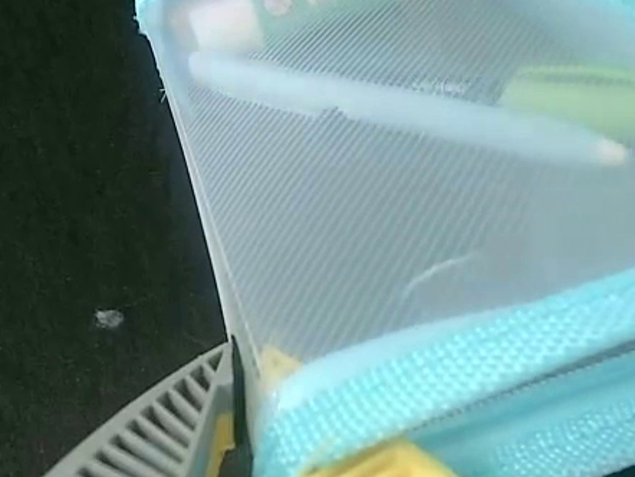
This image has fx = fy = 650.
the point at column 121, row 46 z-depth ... 12.3 inches
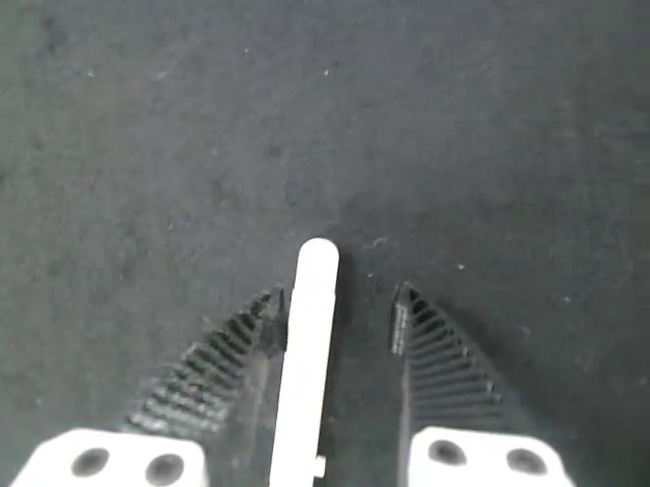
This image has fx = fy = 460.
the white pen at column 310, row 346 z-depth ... 5.4 inches
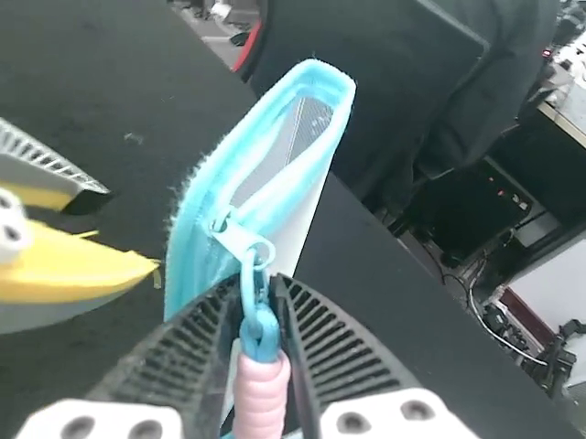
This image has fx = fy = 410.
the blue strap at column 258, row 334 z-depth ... 4.8 inches
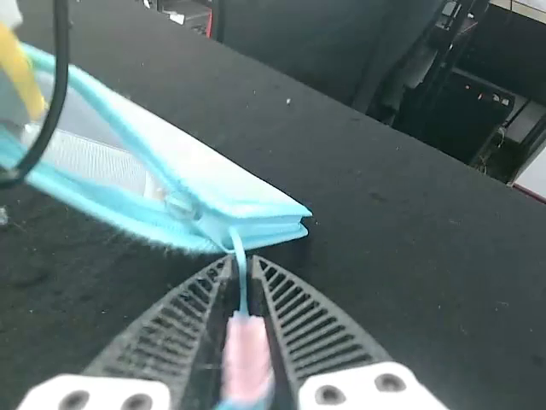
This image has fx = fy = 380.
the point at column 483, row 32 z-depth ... 48.5 inches
